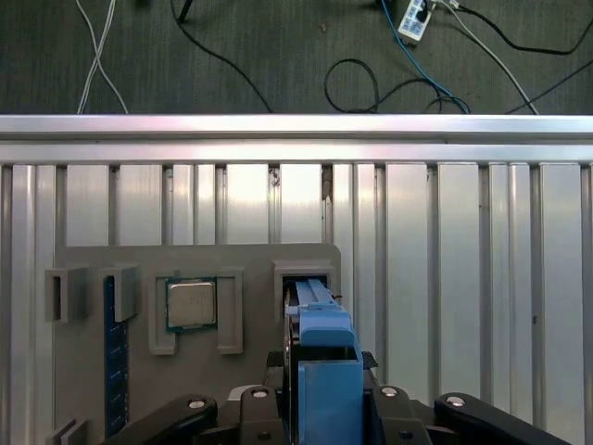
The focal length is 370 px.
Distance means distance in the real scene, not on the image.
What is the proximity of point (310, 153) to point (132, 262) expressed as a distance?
0.154 metres

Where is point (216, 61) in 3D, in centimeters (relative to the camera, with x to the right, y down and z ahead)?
(-23.8, -50.5, 111.9)

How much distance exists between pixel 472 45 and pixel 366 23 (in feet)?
1.107

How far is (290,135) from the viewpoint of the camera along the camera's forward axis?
278 mm

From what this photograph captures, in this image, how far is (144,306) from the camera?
0.263m

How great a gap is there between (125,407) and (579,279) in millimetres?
352

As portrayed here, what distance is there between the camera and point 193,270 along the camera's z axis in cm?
26.4

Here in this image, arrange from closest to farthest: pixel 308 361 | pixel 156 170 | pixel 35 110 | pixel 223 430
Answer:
pixel 223 430 < pixel 308 361 < pixel 156 170 < pixel 35 110

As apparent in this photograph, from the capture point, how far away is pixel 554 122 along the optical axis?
0.912 ft

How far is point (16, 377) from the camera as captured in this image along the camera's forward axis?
0.271 m

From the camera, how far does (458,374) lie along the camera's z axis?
0.276 meters

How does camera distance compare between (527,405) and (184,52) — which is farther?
(184,52)

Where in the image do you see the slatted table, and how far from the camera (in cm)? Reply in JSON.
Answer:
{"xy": [445, 279], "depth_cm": 27.8}

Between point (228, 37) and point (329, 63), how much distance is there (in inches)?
12.60

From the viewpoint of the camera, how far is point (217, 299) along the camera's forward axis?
0.852 ft

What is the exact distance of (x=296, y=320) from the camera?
0.146 metres

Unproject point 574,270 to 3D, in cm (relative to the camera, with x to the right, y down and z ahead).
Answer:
(21.6, 3.3, 28.0)

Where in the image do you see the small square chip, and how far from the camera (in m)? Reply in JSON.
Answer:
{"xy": [192, 304], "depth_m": 0.256}

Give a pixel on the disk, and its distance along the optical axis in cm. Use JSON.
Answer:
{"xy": [324, 394], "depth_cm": 11.7}

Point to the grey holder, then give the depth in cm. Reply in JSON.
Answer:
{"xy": [306, 255], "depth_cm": 26.7}

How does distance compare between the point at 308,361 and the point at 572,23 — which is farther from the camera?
the point at 572,23
